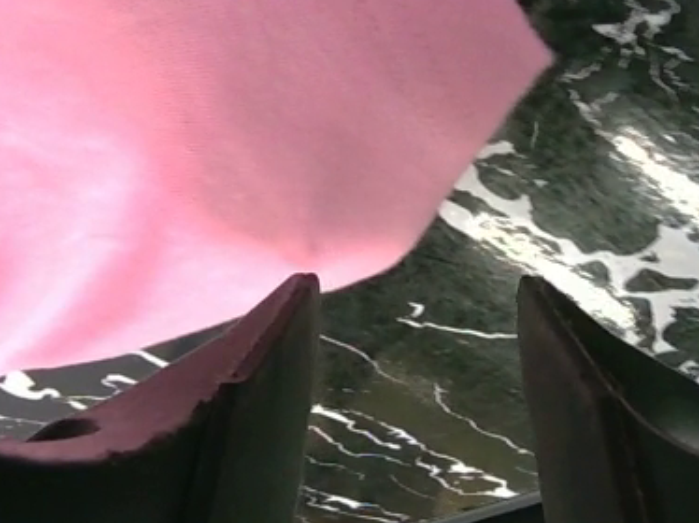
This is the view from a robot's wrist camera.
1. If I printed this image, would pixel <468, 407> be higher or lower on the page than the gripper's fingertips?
lower
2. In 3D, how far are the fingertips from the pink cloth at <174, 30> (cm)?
7 centimetres
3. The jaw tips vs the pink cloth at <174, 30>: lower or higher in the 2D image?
lower
